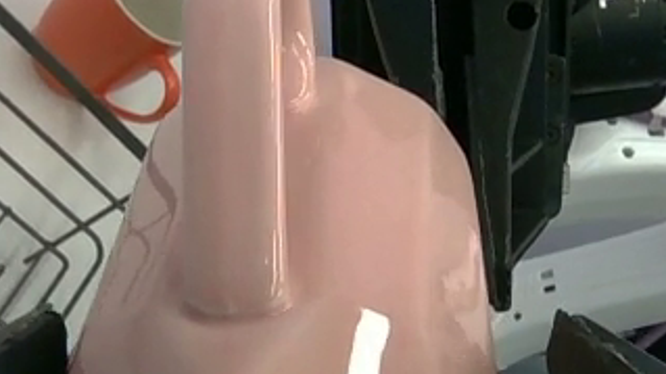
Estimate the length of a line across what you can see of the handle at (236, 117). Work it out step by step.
Actual size ≈ 1.4 cm
Opposite edges: (182, 117), (284, 117)
Size in pixels = 284 − 182 = 102 px
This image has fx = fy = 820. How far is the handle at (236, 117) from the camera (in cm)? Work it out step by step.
Distance from the camera = focal length × actual size ÷ size in pixels = 820 × 1.4 ÷ 102 = 11.3 cm
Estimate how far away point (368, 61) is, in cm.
22.0
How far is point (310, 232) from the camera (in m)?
0.120
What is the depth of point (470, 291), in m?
0.130
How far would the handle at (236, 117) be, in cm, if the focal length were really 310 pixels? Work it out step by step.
Distance from the camera = focal length × actual size ÷ size in pixels = 310 × 1.4 ÷ 102 = 4.3 cm
